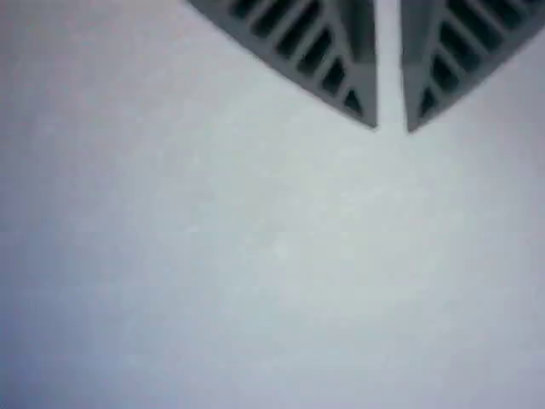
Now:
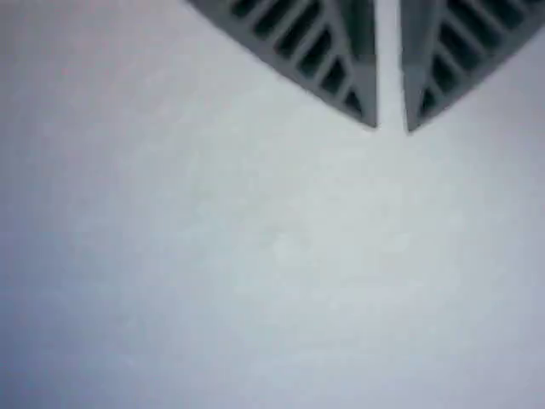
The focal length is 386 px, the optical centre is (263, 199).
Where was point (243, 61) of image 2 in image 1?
[245, 62]
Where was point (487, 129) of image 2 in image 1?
[487, 130]
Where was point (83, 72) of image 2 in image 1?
[85, 73]
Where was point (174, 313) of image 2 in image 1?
[175, 312]
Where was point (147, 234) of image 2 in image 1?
[149, 234]
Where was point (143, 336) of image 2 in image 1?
[145, 335]
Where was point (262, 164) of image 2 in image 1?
[263, 165]
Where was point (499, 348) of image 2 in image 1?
[497, 348]
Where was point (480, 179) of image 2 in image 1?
[480, 179]
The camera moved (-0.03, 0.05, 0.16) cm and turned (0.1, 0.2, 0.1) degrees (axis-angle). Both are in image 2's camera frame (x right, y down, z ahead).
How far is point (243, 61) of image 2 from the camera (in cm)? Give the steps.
In image 1: (245, 62)
Lens distortion: small
Corrected for the turn = (245, 62) rotated by (-0.1, -0.2, -0.1) degrees = (243, 63)
Parallax in y = 63 - 61 = 2 px, too small to triangulate
Depth by eye ≈ 22.3 cm
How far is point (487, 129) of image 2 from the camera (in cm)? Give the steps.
In image 1: (487, 130)
Lens distortion: small
Corrected for the turn = (487, 130) rotated by (-0.1, -0.2, -0.1) degrees = (485, 130)
Parallax in x = 485 - 487 = -2 px, too small to triangulate
Depth by eye ≈ 21.4 cm
